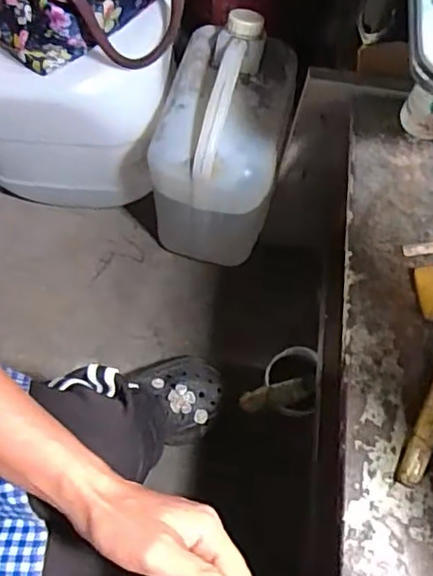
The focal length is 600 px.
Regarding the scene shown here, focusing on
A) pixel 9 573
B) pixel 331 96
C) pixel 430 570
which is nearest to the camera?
pixel 9 573

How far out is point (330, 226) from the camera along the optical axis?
86.1 centimetres

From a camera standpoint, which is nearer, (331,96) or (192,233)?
(331,96)

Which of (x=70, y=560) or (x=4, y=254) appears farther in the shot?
(x=4, y=254)

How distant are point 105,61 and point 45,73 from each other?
0.227 feet

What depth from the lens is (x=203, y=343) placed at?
909 millimetres

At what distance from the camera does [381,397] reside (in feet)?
1.685

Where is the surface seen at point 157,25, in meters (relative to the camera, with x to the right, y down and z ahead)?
(-0.071, -0.315, 0.700)

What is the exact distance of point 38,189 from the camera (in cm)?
89.2

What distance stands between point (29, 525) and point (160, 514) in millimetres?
115

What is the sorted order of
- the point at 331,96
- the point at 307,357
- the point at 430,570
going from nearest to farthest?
1. the point at 430,570
2. the point at 331,96
3. the point at 307,357

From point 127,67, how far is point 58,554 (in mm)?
508

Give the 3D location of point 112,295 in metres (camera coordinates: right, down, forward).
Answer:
(-0.156, 0.010, 0.911)

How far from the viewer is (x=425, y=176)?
578 mm

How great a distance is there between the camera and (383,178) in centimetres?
57.8

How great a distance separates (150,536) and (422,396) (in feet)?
0.879

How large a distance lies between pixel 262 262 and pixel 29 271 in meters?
0.359

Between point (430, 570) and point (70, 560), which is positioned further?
point (430, 570)

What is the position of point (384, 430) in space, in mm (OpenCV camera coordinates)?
(137, 115, 507)

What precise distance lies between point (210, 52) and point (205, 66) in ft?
0.059

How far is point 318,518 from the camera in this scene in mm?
777

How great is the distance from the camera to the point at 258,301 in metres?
0.920

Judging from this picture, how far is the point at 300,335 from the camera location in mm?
881
